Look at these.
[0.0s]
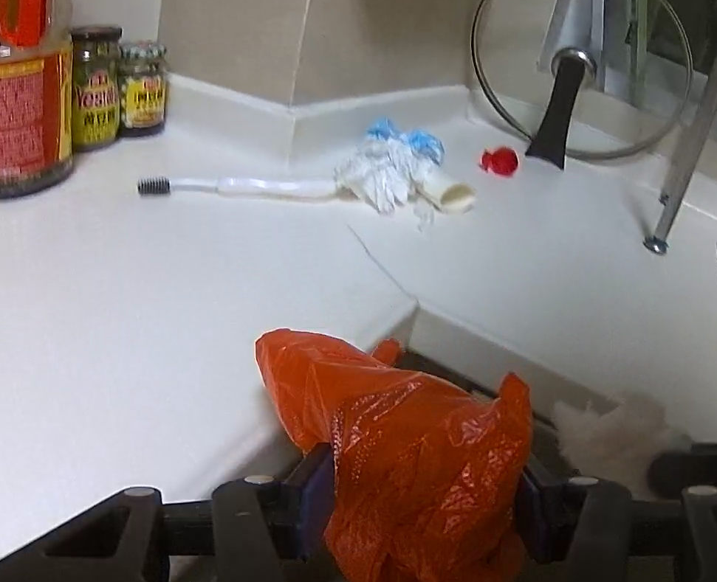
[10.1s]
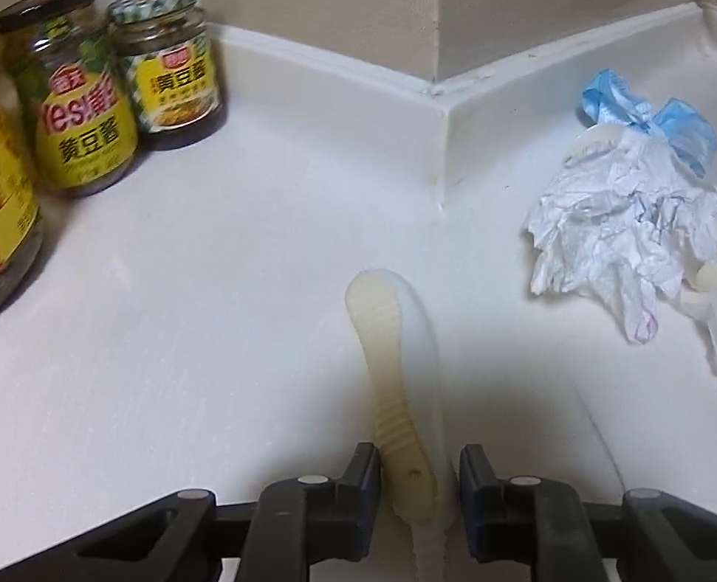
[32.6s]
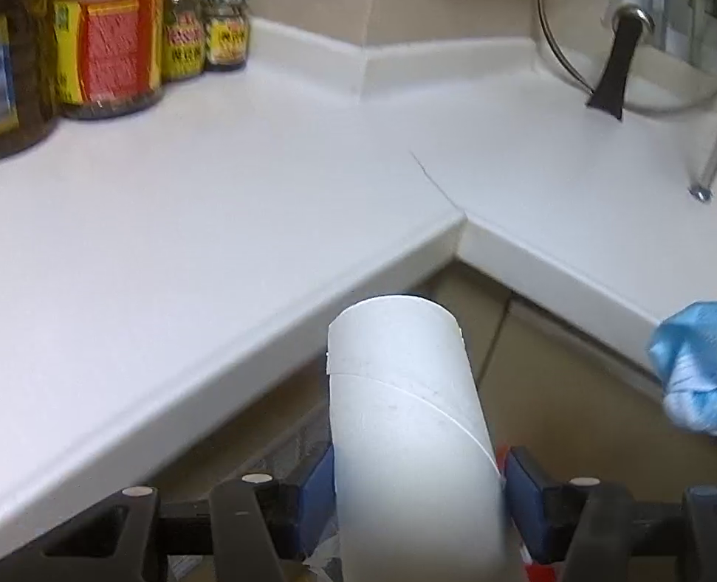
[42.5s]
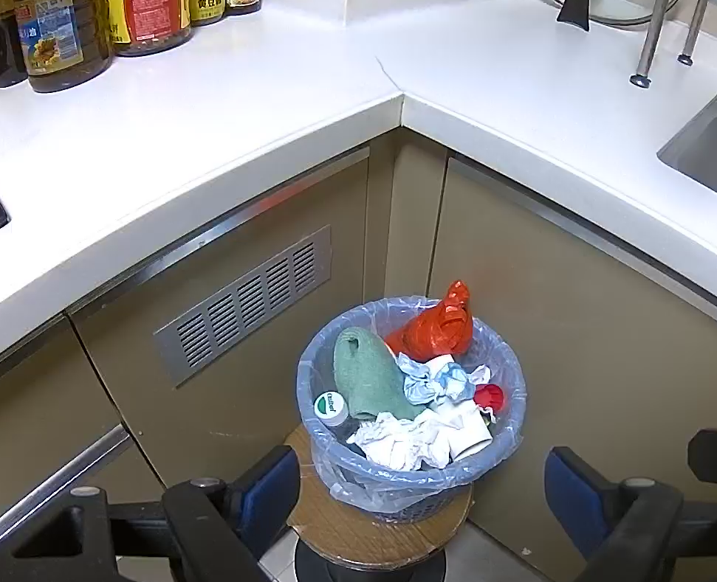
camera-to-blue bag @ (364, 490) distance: 0.53 meters
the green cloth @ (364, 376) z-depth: 0.56 meters
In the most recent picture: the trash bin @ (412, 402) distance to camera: 0.57 meters
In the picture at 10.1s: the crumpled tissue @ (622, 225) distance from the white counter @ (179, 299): 0.19 meters
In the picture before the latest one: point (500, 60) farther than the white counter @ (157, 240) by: 0.43 meters
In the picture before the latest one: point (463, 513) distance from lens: 0.12 meters
